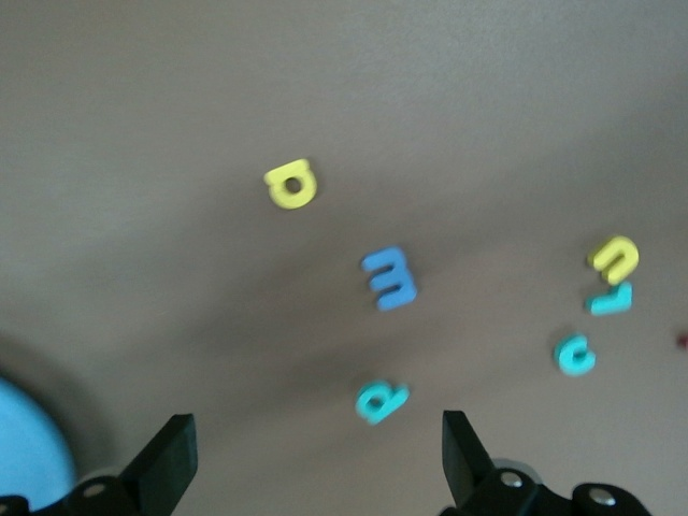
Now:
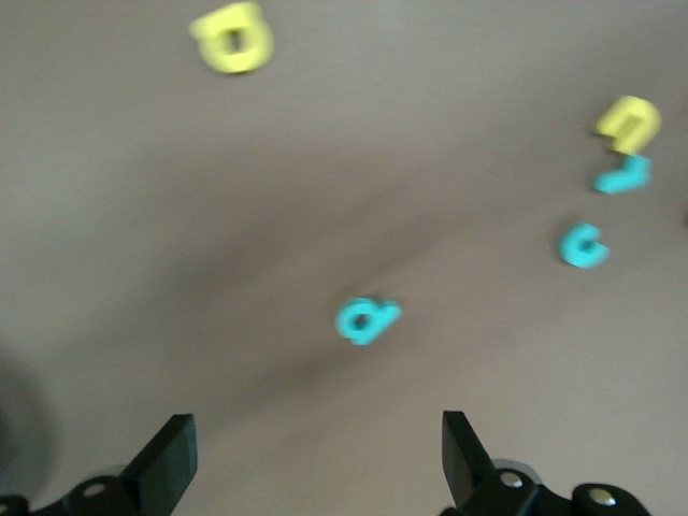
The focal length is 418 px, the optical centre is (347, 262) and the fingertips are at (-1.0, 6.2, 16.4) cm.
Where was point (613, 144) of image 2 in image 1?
[600, 273]
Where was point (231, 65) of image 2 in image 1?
[288, 203]
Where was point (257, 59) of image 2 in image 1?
[305, 199]
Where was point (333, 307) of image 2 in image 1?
[356, 389]
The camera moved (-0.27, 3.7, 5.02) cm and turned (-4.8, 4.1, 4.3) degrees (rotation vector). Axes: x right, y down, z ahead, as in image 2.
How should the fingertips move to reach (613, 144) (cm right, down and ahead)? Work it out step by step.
Same point in image 1: (600, 273)
Lens distortion: small
With the camera's turn undone = (600, 273) rotated by (4.8, -4.1, -4.3) degrees = (560, 221)
Parallax in y = 221 − 144 = 77 px
Pixels from centre = 221 − 262 = -41 px
Depth = (focal length × move down − pixels from centre × move ahead) / parallax = (418 × 3.7 − (-41) × 5.02) / 77 = (1546.6 − (-205.82)) / 77 = 1752.42 / 77 = 22.8 cm
Right of the camera ≈ 14.6 cm
Down from the camera ≈ -6.6 cm
From the fingertips = (right, down, depth) − fingertips = (14.6, -6.6, 22.8) − (-1.0, 6.2, 16.4) = (15.6, -12.8, 6.4) cm
Between the fingers? no
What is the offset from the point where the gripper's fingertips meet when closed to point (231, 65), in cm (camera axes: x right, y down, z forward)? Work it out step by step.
Same point in image 1: (288, 203)
Lens distortion: small
With the camera's turn undone = (288, 203) rotated by (4.8, -4.1, -4.3) degrees = (250, 172)
Parallax in y = 172 − 65 = 107 px
Pixels from centre = 172 − 262 = -90 px
Depth = (focal length × move down − pixels from centre × move ahead) / parallax = (418 × 3.7 − (-90) × 5.02) / 107 = (1546.6 − (-451.8)) / 107 = 1998.4 / 107 = 18.7 cm
Right of the camera = (x − centre x) × depth / focal length = (231 − 347) × 18.7 / 418 = -5.2 cm
Down from the camera = (y − centre y) × depth / focal length = (65 − 262) × 18.7 / 418 = -8.8 cm
From the fingertips = (right, down, depth) − fingertips = (-5.2, -8.8, 18.7) − (-1.0, 6.2, 16.4) = (-4.2, -15.0, 2.3) cm
Between the fingers? no
